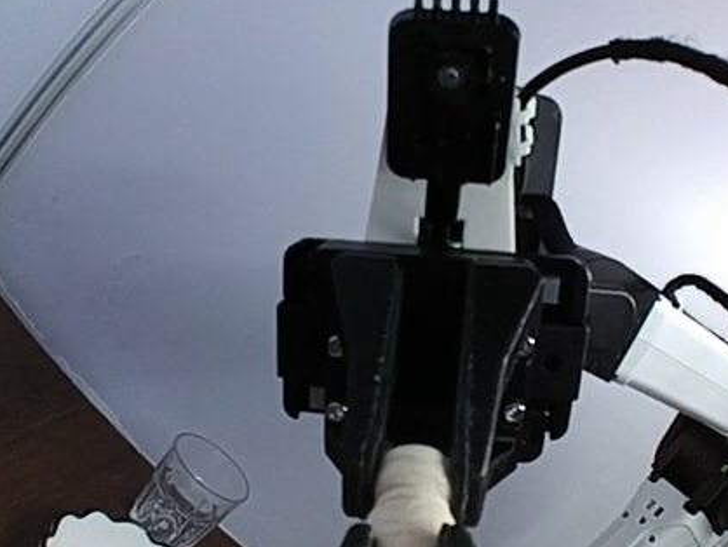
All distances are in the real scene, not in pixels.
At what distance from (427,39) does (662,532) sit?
0.41 metres

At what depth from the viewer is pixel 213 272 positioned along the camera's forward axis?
2.114 feet

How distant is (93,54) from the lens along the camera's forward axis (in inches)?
26.18

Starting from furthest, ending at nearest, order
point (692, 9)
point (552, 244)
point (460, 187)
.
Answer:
point (692, 9) > point (552, 244) > point (460, 187)

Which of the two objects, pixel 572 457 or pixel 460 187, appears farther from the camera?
pixel 572 457

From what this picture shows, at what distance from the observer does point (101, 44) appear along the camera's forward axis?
0.67 metres

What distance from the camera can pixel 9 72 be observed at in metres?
0.58

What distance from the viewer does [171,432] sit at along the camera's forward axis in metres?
0.63

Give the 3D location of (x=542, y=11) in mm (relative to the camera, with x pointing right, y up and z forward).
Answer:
(211, 313, 629)

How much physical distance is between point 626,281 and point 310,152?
43.6 cm

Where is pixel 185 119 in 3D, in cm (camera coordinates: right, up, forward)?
(-21.3, 18.0, 65.7)

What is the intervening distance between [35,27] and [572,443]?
30.70 inches

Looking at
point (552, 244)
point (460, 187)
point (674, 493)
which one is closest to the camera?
point (460, 187)

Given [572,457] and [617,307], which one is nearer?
[617,307]

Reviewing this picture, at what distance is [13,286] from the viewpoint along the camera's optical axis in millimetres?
659

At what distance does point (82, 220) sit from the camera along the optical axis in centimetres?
65.9

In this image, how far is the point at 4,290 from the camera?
2.170 feet

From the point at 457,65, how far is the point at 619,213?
0.53 m

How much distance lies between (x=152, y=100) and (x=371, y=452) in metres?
0.65

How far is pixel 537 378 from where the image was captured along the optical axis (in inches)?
7.43

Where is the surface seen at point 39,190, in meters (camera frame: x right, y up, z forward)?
(-0.414, 0.100, 0.665)

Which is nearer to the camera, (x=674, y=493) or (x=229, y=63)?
(x=674, y=493)

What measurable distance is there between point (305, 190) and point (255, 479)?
0.33 m
